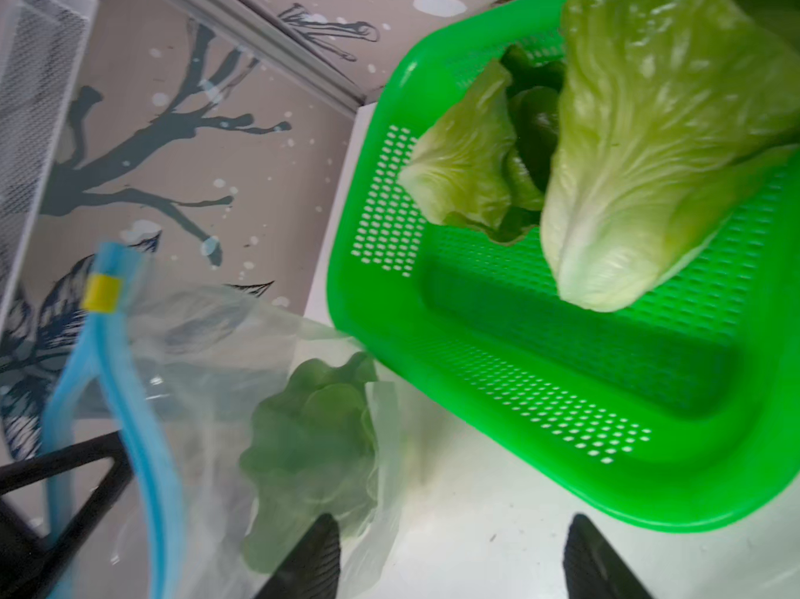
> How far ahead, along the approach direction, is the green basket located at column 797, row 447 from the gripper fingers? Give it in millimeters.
46
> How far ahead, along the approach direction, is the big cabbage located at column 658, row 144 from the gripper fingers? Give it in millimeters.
121
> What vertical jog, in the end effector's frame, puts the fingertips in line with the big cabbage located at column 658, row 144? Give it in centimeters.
up by 7.1
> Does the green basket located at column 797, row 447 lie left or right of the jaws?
right
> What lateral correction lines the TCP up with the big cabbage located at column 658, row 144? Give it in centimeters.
right by 9.0
